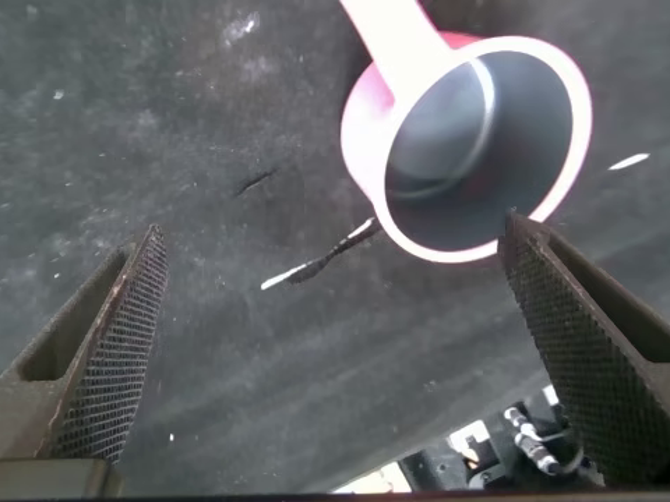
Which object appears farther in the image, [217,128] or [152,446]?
[152,446]

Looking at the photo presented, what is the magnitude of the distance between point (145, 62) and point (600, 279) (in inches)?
6.41

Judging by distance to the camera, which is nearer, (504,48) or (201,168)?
(504,48)

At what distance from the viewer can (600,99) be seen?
9.42 inches

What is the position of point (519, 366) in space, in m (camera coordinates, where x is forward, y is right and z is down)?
(0.348, 0.137, 0.086)

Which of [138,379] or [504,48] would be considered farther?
[504,48]

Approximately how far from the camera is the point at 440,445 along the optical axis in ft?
1.316

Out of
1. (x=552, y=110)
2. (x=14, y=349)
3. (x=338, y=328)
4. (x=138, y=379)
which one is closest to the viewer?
(x=138, y=379)

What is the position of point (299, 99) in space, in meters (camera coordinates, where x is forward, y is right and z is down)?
(0.190, -0.015, -0.064)

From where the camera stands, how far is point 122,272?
0.303 feet

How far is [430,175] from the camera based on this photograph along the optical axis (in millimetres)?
231

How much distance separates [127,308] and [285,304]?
0.512 ft

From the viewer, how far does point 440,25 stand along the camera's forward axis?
19.2cm

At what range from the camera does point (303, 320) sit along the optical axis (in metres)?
0.256

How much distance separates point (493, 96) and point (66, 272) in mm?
215

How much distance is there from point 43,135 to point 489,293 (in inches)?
10.07

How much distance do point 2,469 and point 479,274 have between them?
0.260 m

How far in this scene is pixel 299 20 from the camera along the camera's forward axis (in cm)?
17.4

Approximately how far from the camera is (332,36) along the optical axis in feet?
0.593

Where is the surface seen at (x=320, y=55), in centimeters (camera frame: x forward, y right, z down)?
(18.3, -0.6, -8.0)

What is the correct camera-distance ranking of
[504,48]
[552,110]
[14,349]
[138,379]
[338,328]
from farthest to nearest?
[338,328] → [14,349] → [552,110] → [504,48] → [138,379]

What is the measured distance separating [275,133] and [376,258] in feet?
0.298

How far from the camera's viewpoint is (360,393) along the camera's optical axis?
30.6 centimetres
